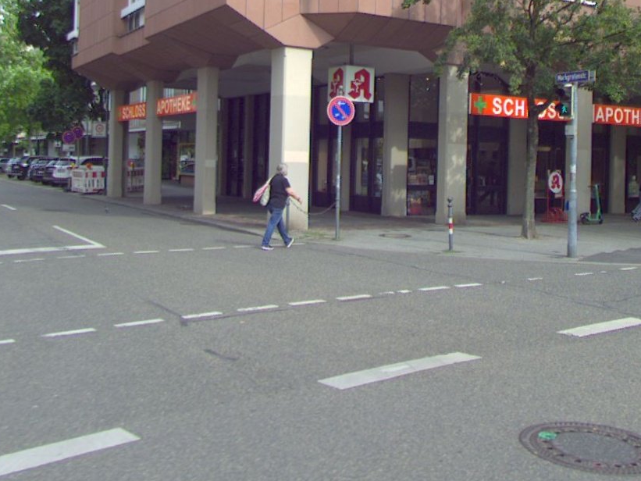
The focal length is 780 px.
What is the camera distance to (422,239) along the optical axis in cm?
1673

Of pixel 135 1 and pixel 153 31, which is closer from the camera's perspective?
pixel 153 31

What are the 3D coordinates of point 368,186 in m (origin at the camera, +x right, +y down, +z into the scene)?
(1.57, -1.75, 25.62)

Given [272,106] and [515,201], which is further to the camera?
[515,201]

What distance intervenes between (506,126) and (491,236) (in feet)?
29.6

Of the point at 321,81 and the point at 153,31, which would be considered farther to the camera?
the point at 321,81

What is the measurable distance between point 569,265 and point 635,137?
693 inches

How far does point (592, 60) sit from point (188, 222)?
35.0ft

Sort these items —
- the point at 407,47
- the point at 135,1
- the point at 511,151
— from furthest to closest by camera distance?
the point at 511,151
the point at 135,1
the point at 407,47

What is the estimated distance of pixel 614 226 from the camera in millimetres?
21635

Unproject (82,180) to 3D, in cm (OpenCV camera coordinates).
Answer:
(-1075, -260, 3472)

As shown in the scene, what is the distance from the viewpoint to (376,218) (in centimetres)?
2185

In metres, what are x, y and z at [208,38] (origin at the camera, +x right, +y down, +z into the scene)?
(-3.00, -5.21, 20.38)

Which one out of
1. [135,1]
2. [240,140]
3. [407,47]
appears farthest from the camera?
[240,140]

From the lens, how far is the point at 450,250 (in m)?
15.0

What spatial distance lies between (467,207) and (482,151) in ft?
6.02

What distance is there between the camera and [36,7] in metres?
35.0

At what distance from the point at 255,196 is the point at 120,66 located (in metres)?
15.2

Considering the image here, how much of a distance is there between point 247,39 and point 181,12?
1868mm

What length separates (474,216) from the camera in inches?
918

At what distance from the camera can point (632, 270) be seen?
499 inches

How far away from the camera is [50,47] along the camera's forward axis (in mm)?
36554

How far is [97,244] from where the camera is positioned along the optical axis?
14130 millimetres
